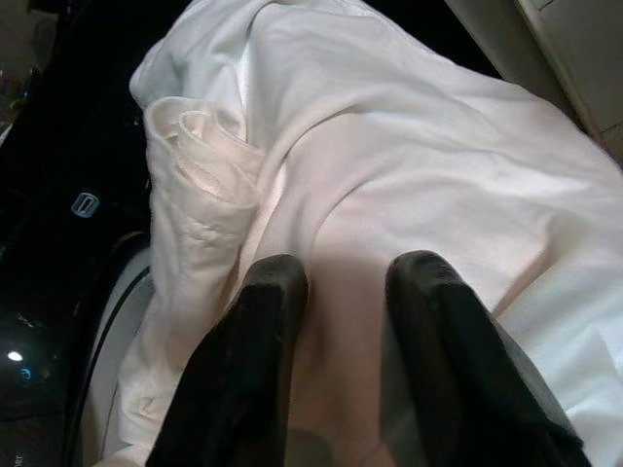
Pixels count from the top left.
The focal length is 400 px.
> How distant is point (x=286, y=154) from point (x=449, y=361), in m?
0.095
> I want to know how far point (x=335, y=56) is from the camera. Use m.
0.167
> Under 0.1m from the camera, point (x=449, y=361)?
Yes
